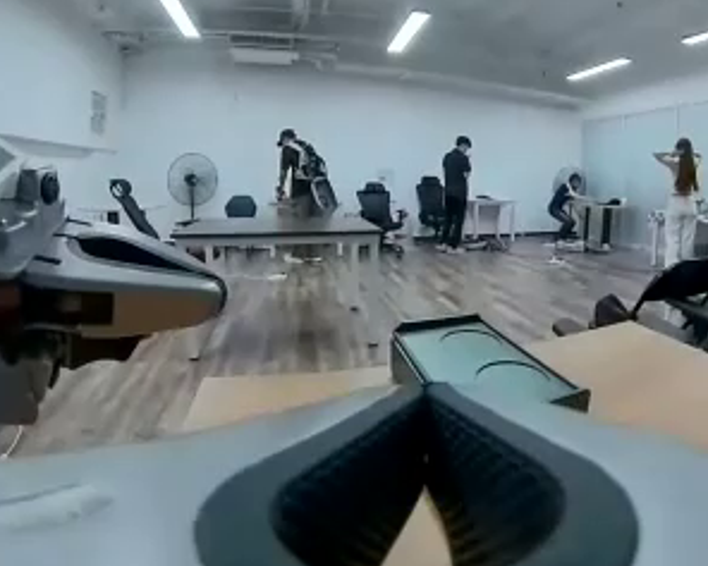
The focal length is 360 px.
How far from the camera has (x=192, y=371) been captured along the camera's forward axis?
2134 mm

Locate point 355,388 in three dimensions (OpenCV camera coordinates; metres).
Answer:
(0.000, 0.155, 0.541)

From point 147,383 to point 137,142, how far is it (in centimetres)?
472.5

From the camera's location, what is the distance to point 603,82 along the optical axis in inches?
189.18

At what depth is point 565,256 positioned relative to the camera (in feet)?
15.376

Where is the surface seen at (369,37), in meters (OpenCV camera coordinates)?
(0.112, -3.579, 4.553)

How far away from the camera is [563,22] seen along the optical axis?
3956mm

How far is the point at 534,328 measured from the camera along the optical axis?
8.212ft

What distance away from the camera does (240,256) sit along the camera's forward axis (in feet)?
16.787

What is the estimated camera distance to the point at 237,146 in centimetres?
533.7

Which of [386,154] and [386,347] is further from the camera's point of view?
[386,154]

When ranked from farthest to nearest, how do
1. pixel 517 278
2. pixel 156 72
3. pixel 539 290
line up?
pixel 156 72 > pixel 517 278 > pixel 539 290

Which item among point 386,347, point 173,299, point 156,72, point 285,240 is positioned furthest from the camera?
point 156,72

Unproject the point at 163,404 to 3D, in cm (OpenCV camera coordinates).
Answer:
(-96.1, 63.1, 179.9)

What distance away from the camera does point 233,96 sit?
512.7cm

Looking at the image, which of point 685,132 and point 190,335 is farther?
point 685,132

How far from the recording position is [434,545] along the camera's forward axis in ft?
0.925

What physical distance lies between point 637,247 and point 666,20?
367.9 centimetres

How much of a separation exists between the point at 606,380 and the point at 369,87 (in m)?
5.806

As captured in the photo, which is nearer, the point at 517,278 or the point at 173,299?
the point at 173,299

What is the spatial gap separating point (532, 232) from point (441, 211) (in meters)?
2.027

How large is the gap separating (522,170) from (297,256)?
4.213 m

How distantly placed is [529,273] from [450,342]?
393.5cm
